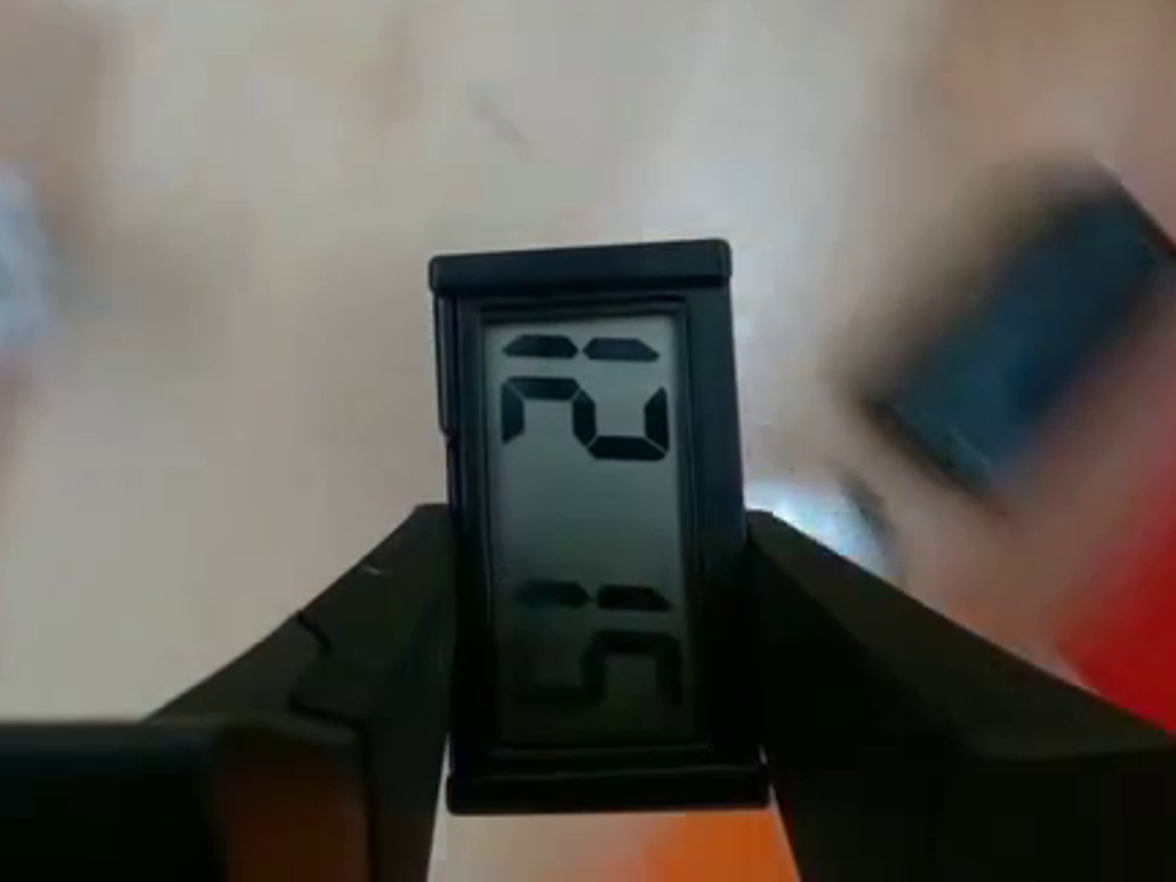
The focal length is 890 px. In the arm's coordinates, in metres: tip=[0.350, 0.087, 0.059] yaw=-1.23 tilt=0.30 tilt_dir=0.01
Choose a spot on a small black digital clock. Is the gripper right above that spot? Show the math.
Small black digital clock: at (592, 515)
Spot straight below the gripper: (599, 545)
Error right in the image: about -0.004 m
Error up in the image: about 0.007 m
Image right, in the arm's axes = (cos(yaw), sin(yaw)) = (cos(-1.23), sin(-1.23)) = (0.334, -0.942)
Image up, in the arm's axes = (-sin(yaw), cos(yaw)) = (0.942, 0.334)
Move = error right * image right + error up * image up = -0.004 * (0.334, -0.942) + 0.007 * (0.942, 0.334) = (0.005, 0.006) m
Target = tip + move = (0.350, 0.087) + (0.005, 0.006) = (0.355, 0.093) m
Length of the move = sqrt(0.005^2 + 0.006^2) = 0.008 m
Lined up (within 0.02 m)? 0.008 < 0.02, so yes
